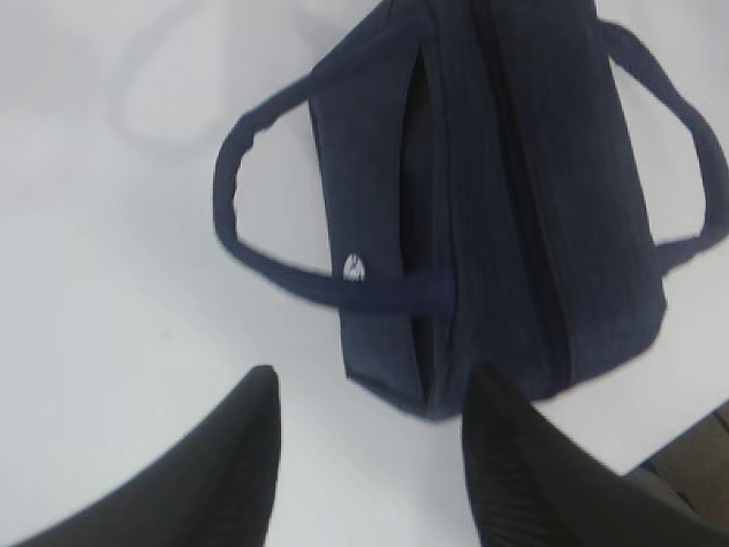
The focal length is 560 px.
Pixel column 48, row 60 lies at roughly 43.7cm from the camera.
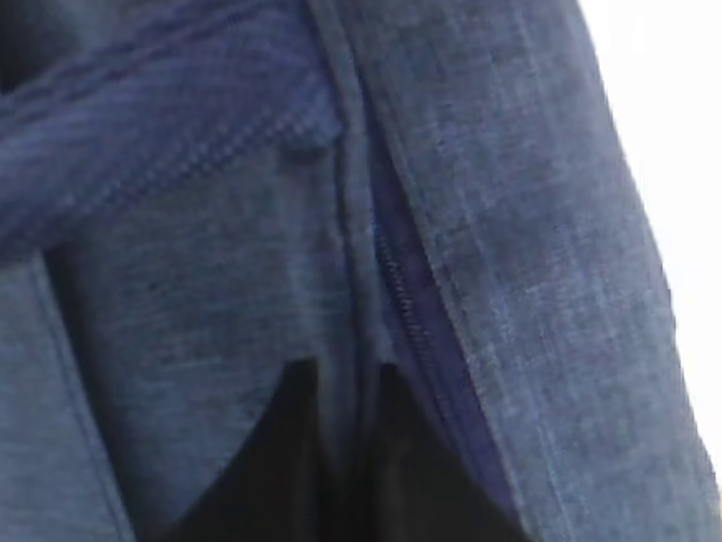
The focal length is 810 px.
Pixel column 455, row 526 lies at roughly 7.9cm from the camera.
